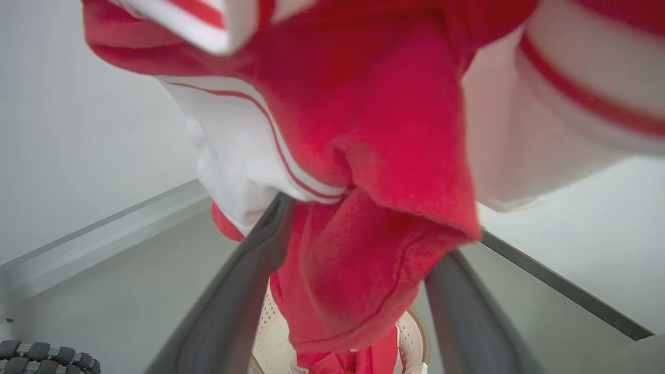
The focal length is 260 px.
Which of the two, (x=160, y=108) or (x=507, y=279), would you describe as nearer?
(x=160, y=108)

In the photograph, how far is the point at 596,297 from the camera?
58.7cm

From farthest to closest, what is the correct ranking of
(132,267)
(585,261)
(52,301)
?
(132,267), (585,261), (52,301)

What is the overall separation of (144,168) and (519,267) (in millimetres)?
1104

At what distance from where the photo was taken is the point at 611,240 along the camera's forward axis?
1.711 ft

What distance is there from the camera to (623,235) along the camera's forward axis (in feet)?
1.647

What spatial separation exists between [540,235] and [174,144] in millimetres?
988

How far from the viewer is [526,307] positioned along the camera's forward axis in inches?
26.16

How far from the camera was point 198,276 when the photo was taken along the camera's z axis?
68.2 cm

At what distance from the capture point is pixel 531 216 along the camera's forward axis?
623mm

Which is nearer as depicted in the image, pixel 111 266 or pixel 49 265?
pixel 49 265

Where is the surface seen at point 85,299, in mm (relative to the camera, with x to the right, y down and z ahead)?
(-528, 200, 519)

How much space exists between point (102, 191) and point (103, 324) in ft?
1.012

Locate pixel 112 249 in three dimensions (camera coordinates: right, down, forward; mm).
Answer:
(-566, 112, 637)

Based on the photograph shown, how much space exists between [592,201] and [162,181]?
1.074 m

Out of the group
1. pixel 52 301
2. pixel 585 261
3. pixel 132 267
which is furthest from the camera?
pixel 132 267

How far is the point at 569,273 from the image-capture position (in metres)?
0.612

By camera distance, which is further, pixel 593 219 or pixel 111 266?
pixel 111 266

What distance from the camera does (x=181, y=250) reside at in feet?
2.429

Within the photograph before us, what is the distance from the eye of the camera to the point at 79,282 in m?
0.547

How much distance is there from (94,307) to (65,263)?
135 millimetres

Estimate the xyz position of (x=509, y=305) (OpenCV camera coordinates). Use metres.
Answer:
(0.463, 0.263, 0.670)

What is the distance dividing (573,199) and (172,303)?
0.949 m
